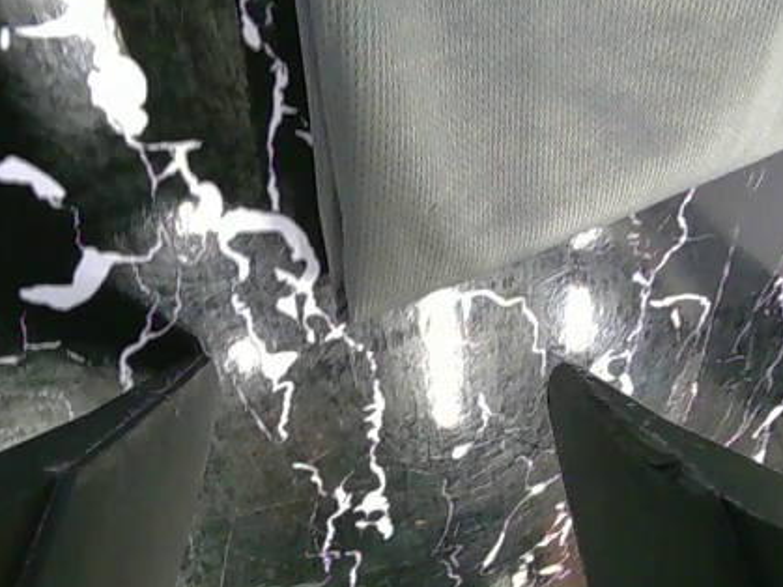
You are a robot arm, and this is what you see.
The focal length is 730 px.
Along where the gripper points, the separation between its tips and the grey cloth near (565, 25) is 4.3 cm.
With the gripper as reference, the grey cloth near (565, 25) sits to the right.
